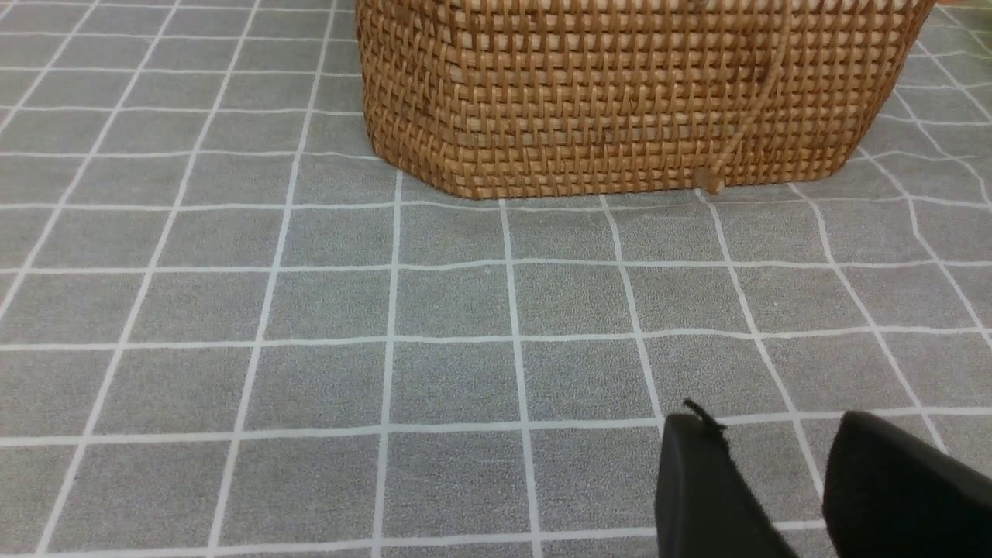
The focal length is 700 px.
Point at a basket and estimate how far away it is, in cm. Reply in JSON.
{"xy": [539, 98], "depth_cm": 29.7}
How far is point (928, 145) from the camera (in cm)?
37.8
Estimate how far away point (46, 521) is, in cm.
21.1
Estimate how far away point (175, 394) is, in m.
0.245
